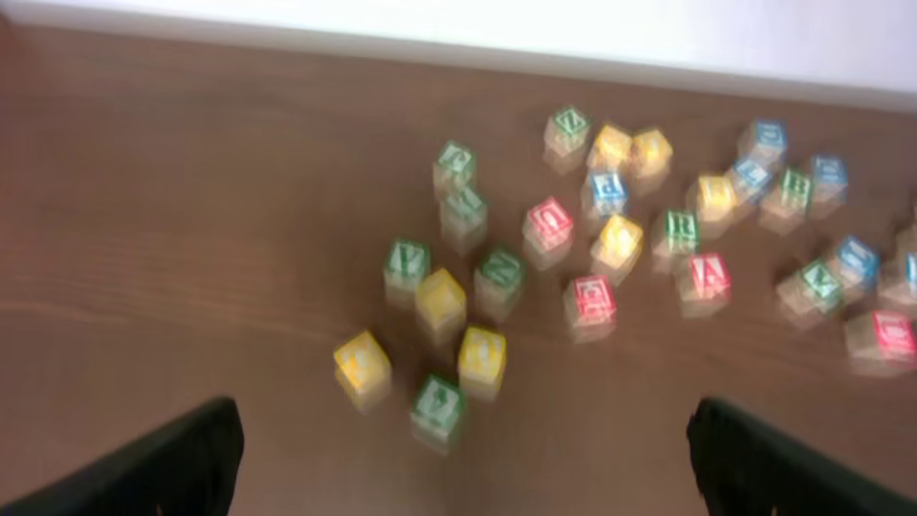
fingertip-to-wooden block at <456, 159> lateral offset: 5 mm left
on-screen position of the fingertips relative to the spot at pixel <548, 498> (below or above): above
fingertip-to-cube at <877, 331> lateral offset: 332 mm right
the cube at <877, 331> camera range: 368 mm
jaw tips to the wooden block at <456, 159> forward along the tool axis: 340 mm
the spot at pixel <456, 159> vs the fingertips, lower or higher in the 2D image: higher
